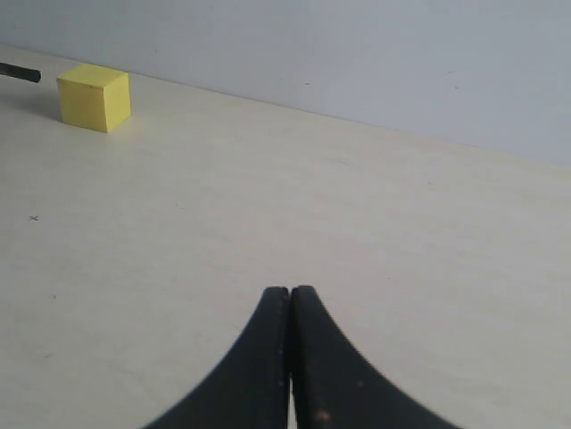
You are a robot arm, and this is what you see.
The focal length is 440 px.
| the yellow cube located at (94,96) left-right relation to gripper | left |
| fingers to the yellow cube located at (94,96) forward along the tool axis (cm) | 38 |
